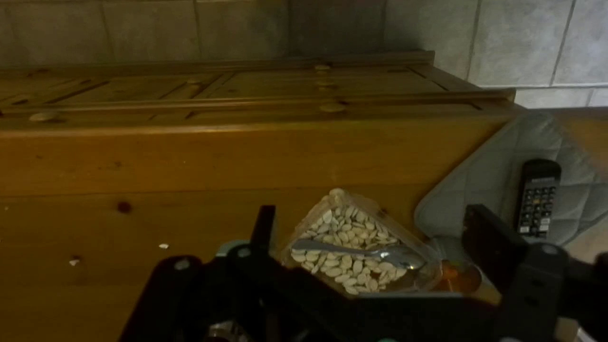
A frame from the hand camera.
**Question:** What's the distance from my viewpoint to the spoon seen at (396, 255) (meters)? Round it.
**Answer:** 0.46 meters

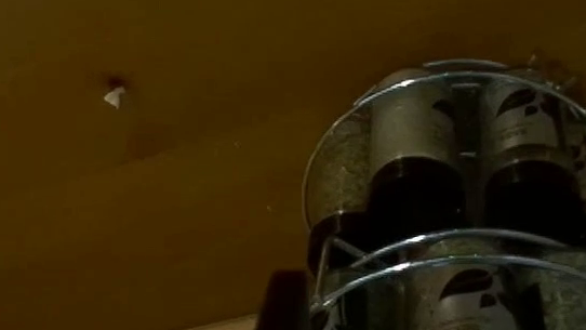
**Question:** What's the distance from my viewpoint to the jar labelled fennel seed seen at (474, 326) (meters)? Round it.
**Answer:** 0.25 meters

